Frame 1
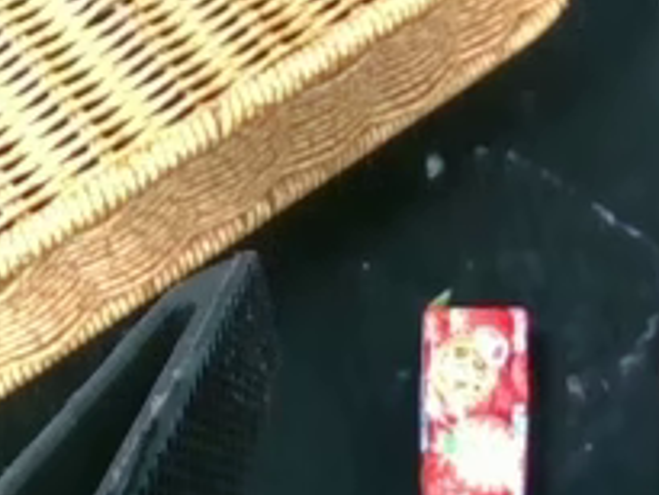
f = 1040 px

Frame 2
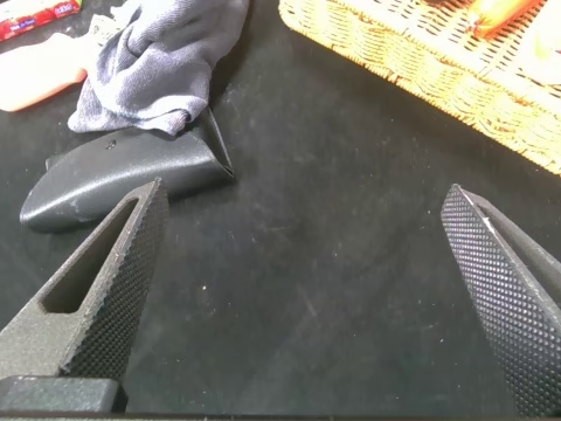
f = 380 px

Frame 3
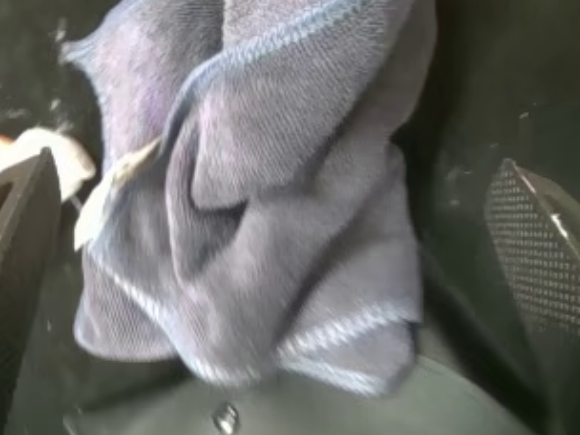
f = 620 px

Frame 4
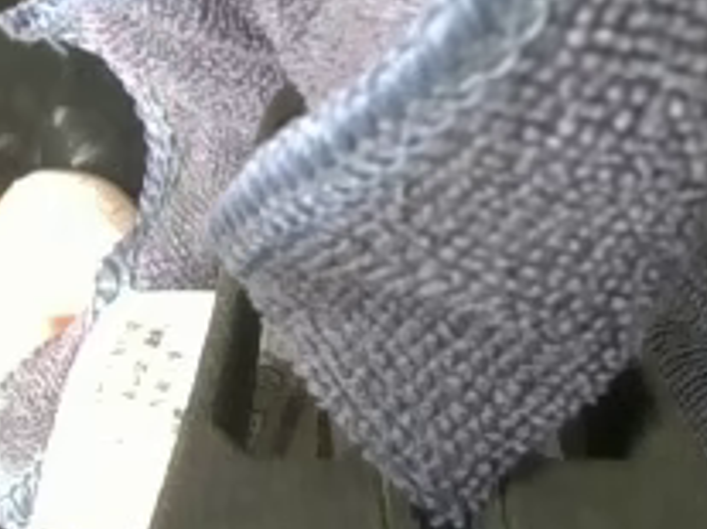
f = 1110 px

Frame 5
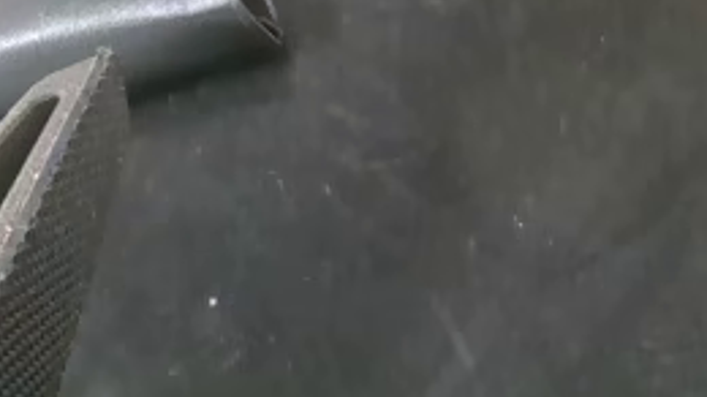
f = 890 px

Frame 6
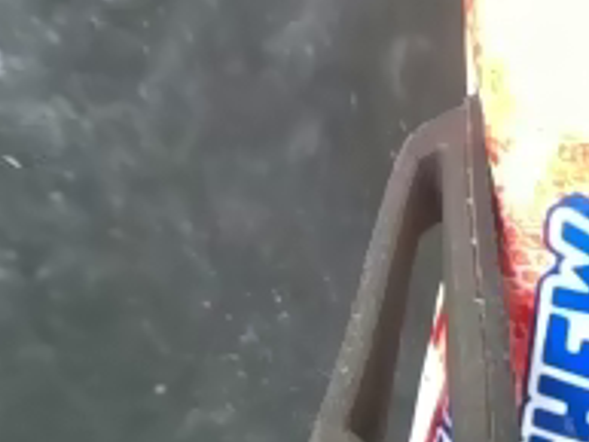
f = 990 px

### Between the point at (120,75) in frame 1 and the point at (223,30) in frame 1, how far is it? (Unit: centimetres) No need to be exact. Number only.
3

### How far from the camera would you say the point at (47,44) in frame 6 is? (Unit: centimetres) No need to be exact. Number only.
15

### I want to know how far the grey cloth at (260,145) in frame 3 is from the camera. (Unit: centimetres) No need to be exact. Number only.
16

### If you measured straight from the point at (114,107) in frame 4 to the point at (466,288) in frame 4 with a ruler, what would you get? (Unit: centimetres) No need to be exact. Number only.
16

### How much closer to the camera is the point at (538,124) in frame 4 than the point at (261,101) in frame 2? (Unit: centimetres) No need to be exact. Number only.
26

